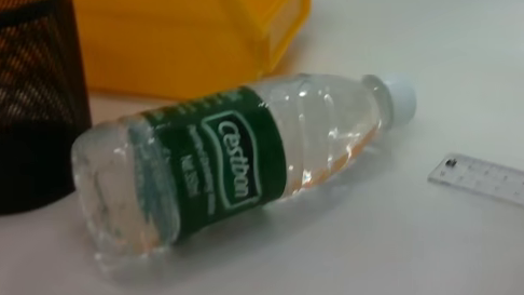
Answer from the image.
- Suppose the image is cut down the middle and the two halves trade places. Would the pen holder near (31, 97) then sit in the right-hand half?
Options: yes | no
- yes
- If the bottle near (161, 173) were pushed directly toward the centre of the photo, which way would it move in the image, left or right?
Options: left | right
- right
